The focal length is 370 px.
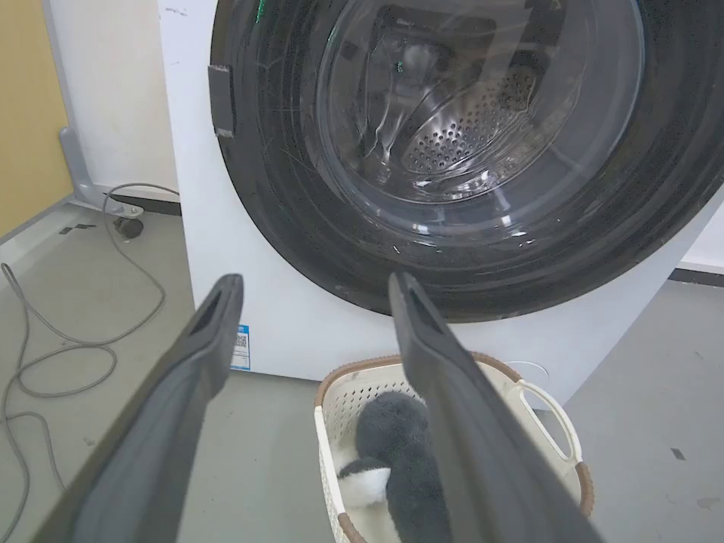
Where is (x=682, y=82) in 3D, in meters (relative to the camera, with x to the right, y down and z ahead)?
(0.278, -0.165, 0.327)

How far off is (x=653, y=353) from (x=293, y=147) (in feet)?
3.011

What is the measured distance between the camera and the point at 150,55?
0.784m

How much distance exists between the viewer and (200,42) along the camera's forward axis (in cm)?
32.1

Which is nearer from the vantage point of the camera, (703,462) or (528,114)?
(528,114)

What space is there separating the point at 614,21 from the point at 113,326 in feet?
2.840

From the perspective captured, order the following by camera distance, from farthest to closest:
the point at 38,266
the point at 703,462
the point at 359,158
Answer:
the point at 38,266
the point at 703,462
the point at 359,158

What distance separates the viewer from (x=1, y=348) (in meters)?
0.596

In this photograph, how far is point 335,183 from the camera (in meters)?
0.424

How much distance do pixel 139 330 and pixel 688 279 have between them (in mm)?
1442

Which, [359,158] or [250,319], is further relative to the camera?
[250,319]

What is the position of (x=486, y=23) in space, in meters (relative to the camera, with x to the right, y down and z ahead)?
(0.118, -0.237, 0.350)

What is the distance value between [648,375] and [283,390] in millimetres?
745

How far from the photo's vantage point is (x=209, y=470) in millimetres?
509

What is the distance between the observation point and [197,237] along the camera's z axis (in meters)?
0.453

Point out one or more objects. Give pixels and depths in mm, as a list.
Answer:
- door [492, 151]: 432 mm

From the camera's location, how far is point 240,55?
0.308 meters

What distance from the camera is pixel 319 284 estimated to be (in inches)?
17.82
